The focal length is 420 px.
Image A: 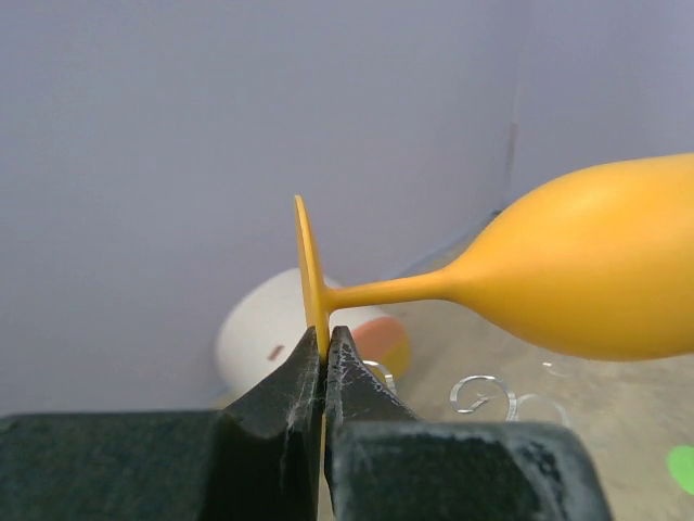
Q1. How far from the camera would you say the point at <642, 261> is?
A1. Approx. 12.6 cm.

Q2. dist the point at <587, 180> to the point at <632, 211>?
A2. Approx. 2.0 cm.

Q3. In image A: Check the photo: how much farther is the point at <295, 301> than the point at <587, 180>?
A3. Approx. 42.9 cm.

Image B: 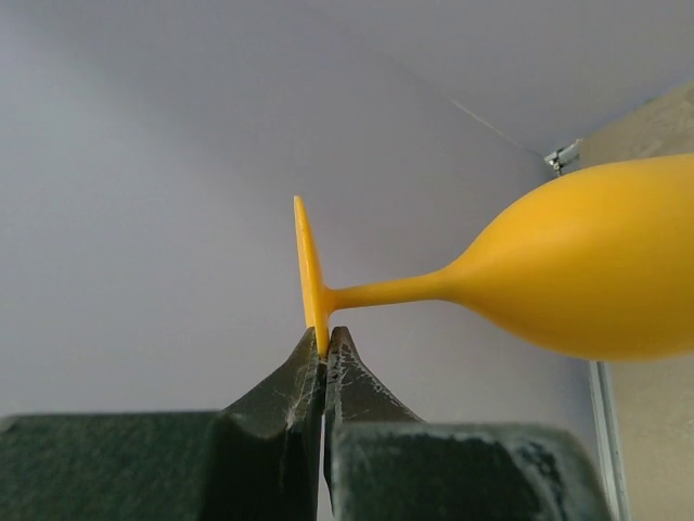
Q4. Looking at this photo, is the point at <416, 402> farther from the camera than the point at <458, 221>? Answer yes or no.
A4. No.

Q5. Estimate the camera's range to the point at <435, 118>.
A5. Approx. 57.6 cm.

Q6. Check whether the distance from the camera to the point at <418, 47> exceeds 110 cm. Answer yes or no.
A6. No.

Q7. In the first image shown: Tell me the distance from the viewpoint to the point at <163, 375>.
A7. Approx. 68.8 cm.

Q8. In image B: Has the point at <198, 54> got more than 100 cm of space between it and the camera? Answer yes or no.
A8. No.

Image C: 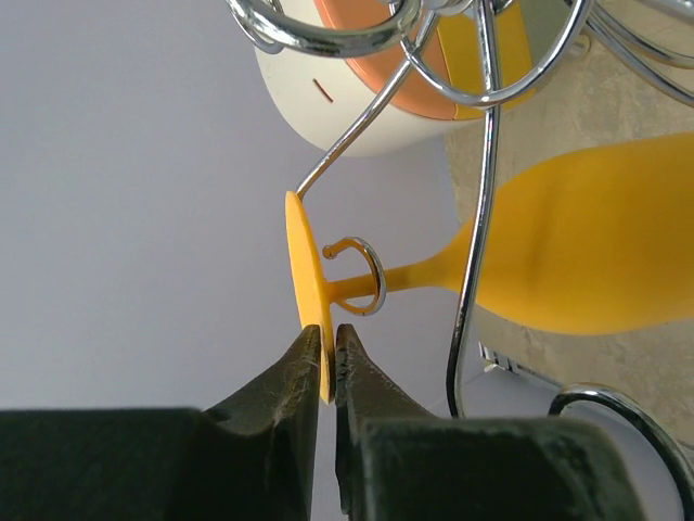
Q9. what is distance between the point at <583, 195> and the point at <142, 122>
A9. Approx. 46.3 cm.

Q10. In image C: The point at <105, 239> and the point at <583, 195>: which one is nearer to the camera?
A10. The point at <583, 195>.

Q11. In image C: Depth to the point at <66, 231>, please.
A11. Approx. 44.6 cm.

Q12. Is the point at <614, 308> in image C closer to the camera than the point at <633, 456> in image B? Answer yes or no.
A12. Yes.

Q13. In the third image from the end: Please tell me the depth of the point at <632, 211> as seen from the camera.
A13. Approx. 13.0 cm.

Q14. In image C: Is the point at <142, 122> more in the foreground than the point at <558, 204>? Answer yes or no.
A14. No.

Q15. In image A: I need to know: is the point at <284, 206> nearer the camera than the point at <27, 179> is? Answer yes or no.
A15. No.

